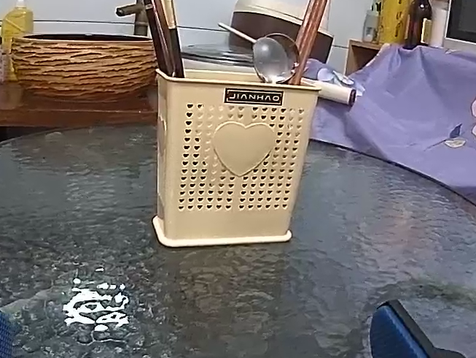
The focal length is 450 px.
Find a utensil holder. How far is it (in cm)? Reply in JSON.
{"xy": [236, 161], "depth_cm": 40.1}
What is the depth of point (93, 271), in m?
0.371
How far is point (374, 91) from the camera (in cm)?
111.2
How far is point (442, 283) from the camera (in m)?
0.387
